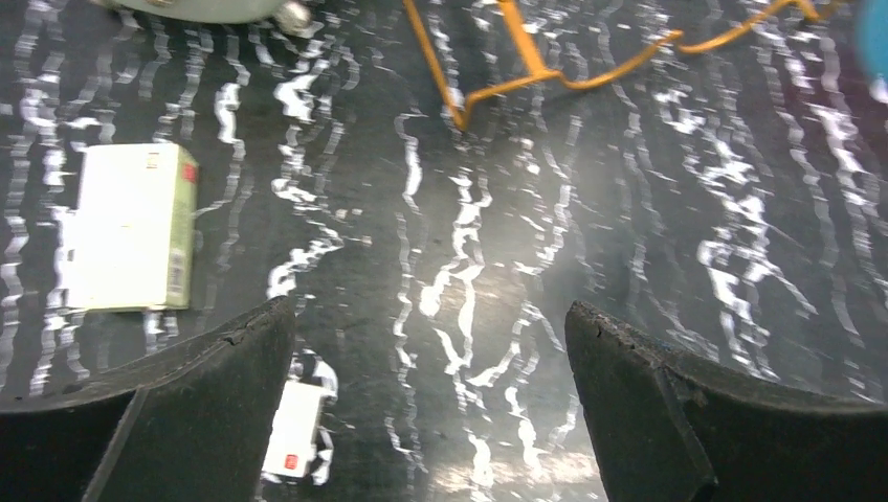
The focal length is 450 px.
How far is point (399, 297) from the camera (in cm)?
32.3
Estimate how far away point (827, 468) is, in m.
0.052
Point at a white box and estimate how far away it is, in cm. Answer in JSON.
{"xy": [134, 222], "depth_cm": 29.1}
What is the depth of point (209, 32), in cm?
36.9
